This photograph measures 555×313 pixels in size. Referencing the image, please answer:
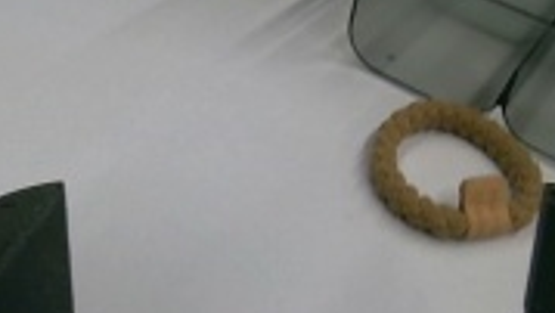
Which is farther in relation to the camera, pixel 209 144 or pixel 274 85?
pixel 274 85

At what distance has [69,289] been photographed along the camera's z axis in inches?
3.63

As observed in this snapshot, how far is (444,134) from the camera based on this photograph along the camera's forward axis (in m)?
0.227

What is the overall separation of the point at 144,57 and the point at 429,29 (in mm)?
98

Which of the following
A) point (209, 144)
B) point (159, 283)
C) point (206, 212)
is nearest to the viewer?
point (159, 283)

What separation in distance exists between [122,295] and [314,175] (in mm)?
71

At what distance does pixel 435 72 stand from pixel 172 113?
0.091 metres

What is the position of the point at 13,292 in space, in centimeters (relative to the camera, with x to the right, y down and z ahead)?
(-3.0, 1.6, 7.4)

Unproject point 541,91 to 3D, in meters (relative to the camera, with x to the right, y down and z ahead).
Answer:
(0.082, -0.020, 0.215)

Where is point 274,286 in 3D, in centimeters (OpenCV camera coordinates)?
(-0.1, 3.4, 17.3)

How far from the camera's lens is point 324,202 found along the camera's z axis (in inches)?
7.75

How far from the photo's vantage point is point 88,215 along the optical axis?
7.10 inches

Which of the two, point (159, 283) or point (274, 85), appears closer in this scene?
point (159, 283)

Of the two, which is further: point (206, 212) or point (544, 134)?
point (544, 134)

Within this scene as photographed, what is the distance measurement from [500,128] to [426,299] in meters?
0.072

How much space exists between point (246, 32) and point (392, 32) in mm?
55

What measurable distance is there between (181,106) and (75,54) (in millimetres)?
45

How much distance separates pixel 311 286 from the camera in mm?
174

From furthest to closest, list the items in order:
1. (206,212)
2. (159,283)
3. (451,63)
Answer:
(451,63)
(206,212)
(159,283)

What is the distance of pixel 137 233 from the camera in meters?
0.178

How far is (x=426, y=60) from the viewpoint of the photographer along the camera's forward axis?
0.766 ft

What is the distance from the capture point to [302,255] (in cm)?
18.1

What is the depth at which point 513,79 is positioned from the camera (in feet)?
0.715
